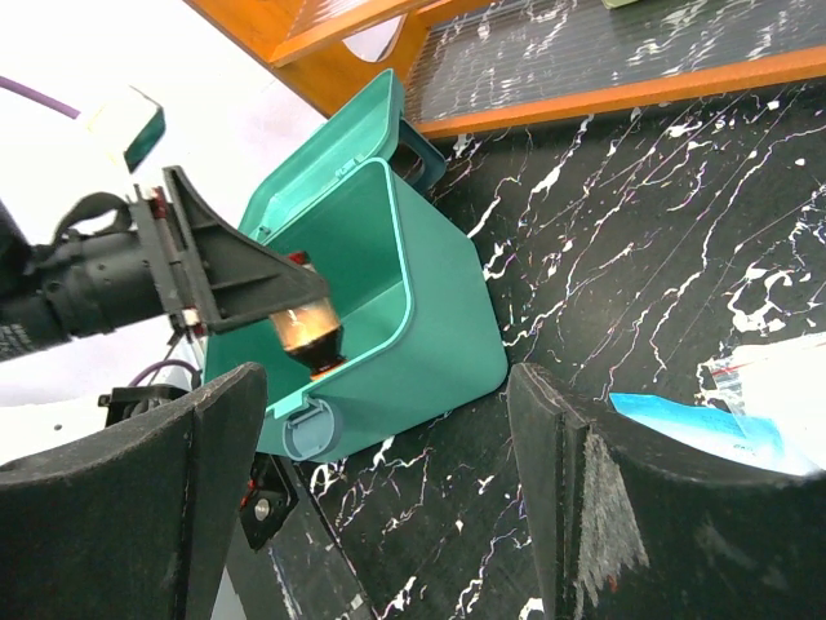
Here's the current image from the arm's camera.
> Is the brown bottle right of the gripper or left of it?
(A) right
(B) left
(B)
> how much further does the gripper need to advance to be level with the brown bottle
(A) 5.0 in
(B) 2.6 in
(C) 9.6 in
(D) 1.4 in
(A)
